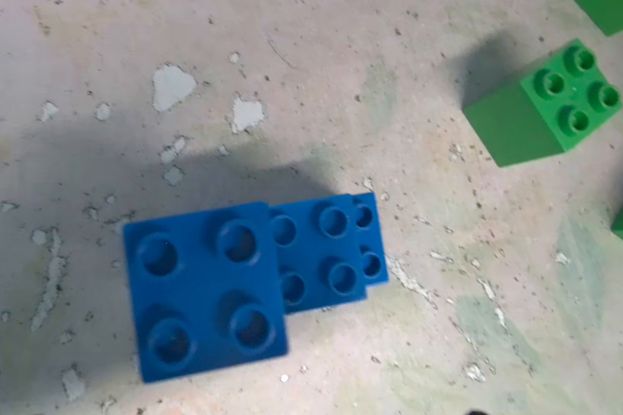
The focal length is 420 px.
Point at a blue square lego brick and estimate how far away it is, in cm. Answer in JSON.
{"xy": [312, 226], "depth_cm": 12.9}
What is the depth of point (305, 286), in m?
0.13
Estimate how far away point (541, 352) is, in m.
0.19
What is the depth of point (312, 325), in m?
0.18
